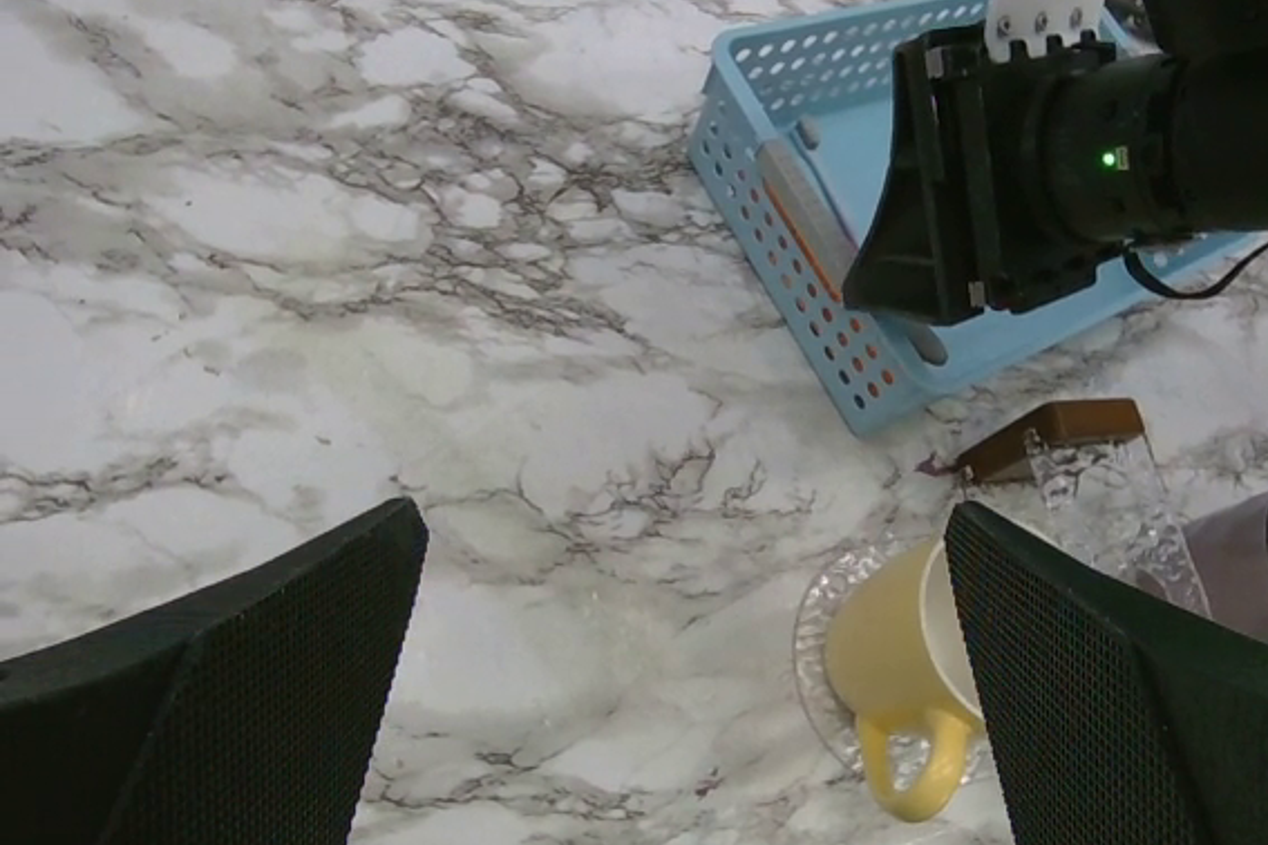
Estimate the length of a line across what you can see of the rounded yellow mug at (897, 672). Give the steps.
True span ~ 9.3 cm
Endpoints: (875, 574), (932, 817)
Span in pixels = sqrt((932 - 875)**2 + (817 - 574)**2) = 250 px
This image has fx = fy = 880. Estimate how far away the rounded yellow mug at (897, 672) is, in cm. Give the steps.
Distance from the camera = focal length * true span / span in pixels = 880 * 9.3 / 250 = 32.7 cm
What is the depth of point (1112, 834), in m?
0.088
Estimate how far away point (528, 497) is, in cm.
38.9
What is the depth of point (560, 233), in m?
0.449
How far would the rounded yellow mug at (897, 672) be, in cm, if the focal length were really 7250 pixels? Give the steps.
Distance from the camera = focal length * true span / span in pixels = 7250 * 9.3 / 250 = 269.7 cm
